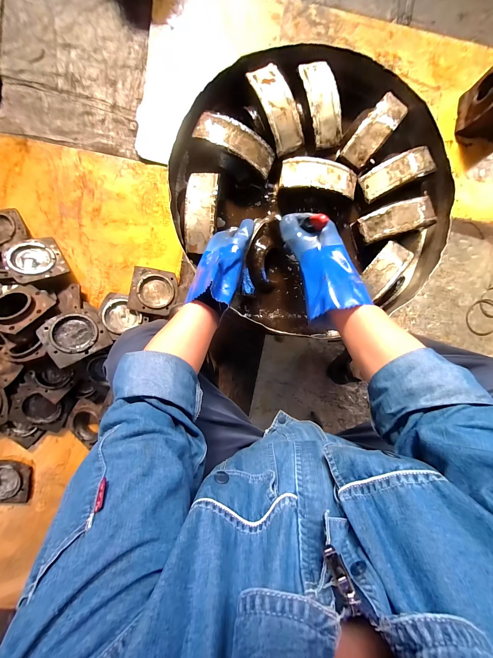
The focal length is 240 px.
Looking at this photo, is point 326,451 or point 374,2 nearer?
point 326,451

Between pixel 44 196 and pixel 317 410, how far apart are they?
1.26 meters

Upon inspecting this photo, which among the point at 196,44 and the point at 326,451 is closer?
the point at 326,451

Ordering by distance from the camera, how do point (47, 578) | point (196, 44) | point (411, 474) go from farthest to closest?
1. point (196, 44)
2. point (411, 474)
3. point (47, 578)

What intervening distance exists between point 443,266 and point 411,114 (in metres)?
0.55

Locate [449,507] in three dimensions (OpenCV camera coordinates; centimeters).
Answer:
(15.5, 13.6, 18.2)

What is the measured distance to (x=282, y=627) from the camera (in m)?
0.12

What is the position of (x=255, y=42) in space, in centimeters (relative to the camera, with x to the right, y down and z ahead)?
(3.3, -105.6, 87.6)

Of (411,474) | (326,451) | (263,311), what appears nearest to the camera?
(411,474)

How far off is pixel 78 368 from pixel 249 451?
2.505ft

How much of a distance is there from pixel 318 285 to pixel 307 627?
0.32 metres

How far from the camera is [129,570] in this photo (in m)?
0.15

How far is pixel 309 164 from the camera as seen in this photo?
477mm

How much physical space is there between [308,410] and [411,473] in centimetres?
68.7

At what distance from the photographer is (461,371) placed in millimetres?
253

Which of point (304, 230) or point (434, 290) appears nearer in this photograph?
point (304, 230)

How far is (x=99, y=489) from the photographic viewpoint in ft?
0.64

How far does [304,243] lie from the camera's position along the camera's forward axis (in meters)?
0.39

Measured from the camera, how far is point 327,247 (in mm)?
369

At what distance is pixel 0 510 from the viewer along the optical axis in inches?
38.70

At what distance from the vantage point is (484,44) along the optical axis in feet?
2.96

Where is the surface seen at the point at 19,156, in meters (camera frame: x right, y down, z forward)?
(-0.816, -0.618, 0.853)

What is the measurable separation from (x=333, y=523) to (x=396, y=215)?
21.13 inches
